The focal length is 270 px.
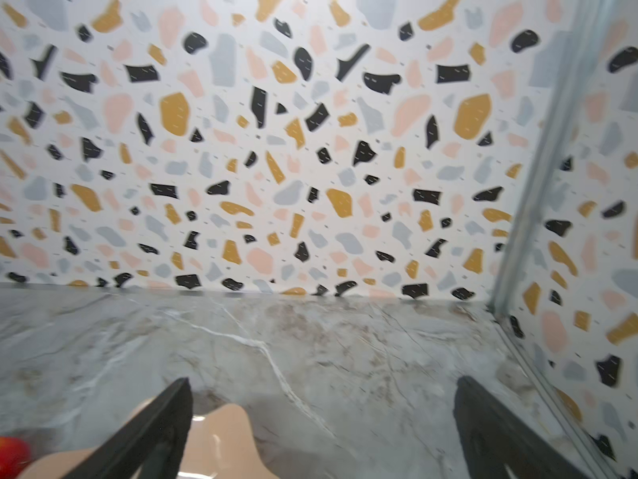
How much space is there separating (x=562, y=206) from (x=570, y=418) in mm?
295

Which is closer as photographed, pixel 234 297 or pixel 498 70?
pixel 498 70

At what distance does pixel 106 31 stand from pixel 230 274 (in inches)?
17.09

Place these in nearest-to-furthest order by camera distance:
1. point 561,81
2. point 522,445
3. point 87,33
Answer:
point 522,445
point 561,81
point 87,33

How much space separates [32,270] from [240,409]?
26.01 inches

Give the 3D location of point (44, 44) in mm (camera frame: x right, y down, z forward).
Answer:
(-438, -291, 433)

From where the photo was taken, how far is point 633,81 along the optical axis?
322mm

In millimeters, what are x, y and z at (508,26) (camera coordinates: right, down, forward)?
(273, -287, 377)

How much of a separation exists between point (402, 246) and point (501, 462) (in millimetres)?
473

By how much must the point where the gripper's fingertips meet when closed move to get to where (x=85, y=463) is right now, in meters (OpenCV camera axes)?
(-0.053, -0.002, -0.033)

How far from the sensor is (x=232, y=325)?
487 mm

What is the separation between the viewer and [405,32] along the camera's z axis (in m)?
0.390

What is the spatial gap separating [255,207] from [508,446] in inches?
19.69

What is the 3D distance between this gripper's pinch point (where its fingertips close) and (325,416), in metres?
0.301

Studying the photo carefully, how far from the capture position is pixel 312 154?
1.560 feet

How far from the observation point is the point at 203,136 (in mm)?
477

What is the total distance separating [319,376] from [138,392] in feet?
0.831

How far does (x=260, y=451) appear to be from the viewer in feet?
1.029

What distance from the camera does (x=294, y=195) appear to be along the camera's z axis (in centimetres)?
50.9

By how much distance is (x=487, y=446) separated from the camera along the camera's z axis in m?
0.079

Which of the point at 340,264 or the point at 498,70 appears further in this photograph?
the point at 340,264

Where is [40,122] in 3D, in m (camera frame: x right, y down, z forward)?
(-0.494, -0.194, 0.483)

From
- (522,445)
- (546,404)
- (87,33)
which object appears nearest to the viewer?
(522,445)

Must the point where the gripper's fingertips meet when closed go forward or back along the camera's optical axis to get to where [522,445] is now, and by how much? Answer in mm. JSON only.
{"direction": "back", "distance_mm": 31}

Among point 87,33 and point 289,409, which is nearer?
point 289,409

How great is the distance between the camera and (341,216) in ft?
1.698

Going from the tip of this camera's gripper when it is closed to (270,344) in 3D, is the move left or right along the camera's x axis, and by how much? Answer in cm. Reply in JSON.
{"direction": "left", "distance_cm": 8.2}
